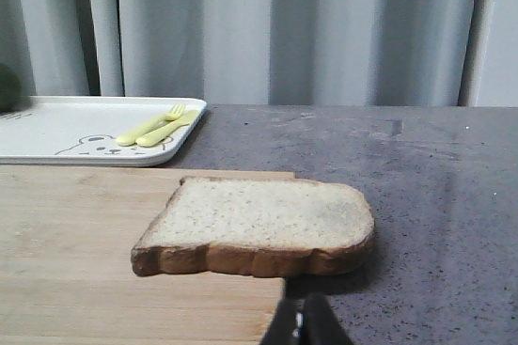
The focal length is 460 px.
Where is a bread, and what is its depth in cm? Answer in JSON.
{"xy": [259, 225], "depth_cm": 28.5}
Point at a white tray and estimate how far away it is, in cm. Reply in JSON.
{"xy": [56, 132], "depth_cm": 55.4}
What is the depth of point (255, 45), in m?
0.71
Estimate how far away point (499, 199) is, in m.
0.40
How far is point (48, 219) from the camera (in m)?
0.32
